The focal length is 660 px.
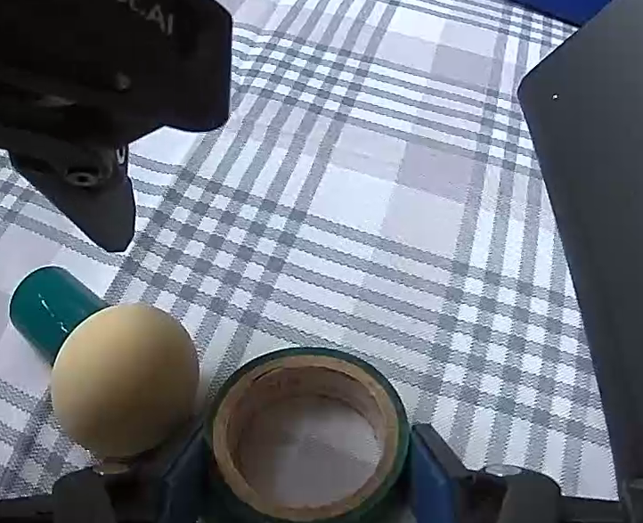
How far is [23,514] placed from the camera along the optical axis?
0.083 meters

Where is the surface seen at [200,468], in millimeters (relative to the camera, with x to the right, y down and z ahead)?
(-24, 41, 126)

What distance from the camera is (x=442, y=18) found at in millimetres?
295

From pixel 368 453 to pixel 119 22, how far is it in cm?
10.8

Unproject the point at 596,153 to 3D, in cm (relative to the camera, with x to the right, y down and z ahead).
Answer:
(8.7, -3.5, 19.8)

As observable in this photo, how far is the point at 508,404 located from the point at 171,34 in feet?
0.426

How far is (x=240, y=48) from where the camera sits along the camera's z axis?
27.2 centimetres

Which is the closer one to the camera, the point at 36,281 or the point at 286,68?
the point at 36,281

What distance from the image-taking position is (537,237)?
208 mm

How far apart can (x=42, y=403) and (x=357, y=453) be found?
0.085 meters

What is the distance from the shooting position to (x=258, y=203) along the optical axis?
0.215 m

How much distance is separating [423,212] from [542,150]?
0.165 ft

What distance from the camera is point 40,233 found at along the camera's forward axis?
20.4cm

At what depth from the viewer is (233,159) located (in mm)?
228

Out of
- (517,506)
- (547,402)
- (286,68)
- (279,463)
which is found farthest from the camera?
(286,68)

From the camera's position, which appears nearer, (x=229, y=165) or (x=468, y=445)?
(x=468, y=445)

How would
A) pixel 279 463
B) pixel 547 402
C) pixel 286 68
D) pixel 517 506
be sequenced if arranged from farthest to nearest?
1. pixel 286 68
2. pixel 547 402
3. pixel 279 463
4. pixel 517 506

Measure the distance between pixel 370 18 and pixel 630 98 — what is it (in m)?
0.138

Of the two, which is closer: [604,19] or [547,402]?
[547,402]

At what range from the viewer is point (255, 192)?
218 mm

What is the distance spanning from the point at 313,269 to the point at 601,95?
11.2 centimetres

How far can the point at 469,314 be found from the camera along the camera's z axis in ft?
0.619

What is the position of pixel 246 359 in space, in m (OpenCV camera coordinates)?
(-0.020, 0.026, 0.178)
